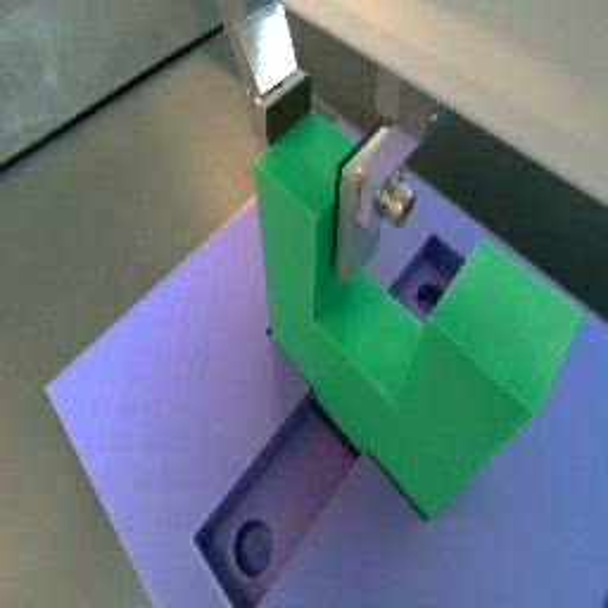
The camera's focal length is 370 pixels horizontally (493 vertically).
Say how far point (x=347, y=314) is from point (x=592, y=293).
a. 45.6 cm
b. 98.2 cm
c. 9.8 cm
d. 21.2 cm
d
What's the distance to point (x=478, y=545) from the camera position?
a. 15.7 cm
b. 5.4 cm
c. 9.2 cm
a
Quick one: depth of point (x=592, y=293)?
a. 55.0 cm
b. 25.9 cm
b
Tell me if point (x=476, y=483) is nearer to the camera than 30 cm.
a. No
b. Yes
b
What distance separates point (x=469, y=165) from the camera?
a. 31.0 cm
b. 46.5 cm
a
